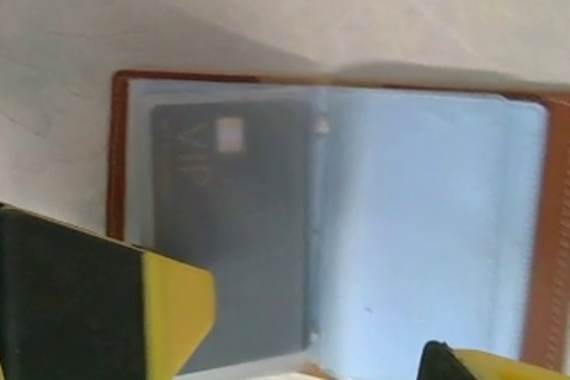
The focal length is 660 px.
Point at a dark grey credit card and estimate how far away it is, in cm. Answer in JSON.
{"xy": [229, 159], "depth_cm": 22.6}
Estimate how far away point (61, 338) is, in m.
0.148
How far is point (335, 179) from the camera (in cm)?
21.3
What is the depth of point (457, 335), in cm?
20.4
